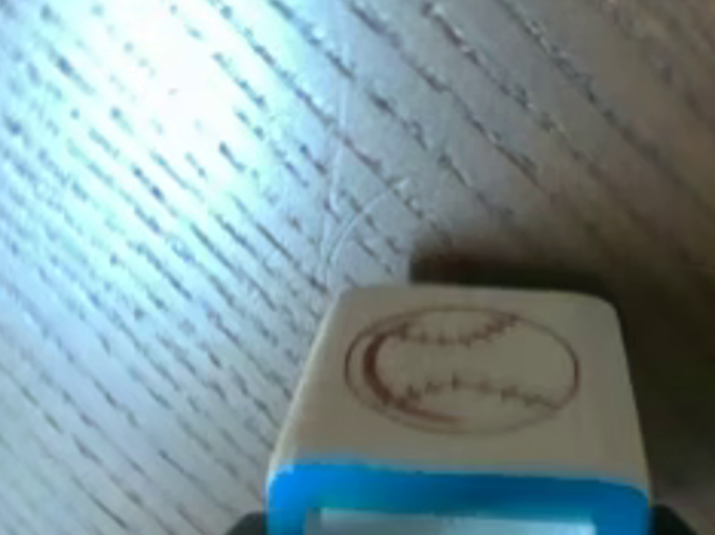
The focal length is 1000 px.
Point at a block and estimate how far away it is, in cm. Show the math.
Location: (456, 469)
Edges: (266, 503), (647, 533)
Apparent size = √((647 − 266)² + (533 − 503)²) = 382 px
Real size ≈ 3.0 cm
Depth = focal length × real size / apparent size = 1000 × 3.0 / 382 = 7.9 cm
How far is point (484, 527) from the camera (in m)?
0.08
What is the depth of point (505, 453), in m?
0.08
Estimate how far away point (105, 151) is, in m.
0.12
